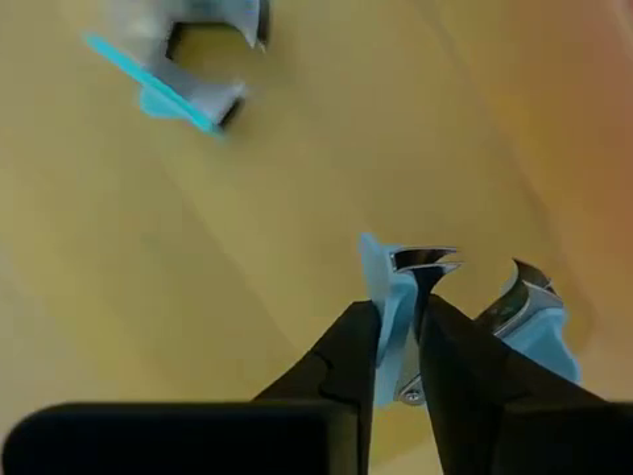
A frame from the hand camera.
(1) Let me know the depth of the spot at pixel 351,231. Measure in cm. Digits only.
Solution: 14.8
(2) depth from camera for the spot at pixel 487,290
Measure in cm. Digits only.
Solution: 14.5
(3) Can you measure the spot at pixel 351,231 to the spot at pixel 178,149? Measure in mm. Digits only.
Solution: 66
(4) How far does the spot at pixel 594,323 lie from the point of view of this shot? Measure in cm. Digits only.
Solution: 14.1
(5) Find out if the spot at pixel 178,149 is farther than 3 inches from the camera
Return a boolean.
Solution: true
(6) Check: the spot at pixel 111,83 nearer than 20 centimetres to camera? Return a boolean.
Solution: true
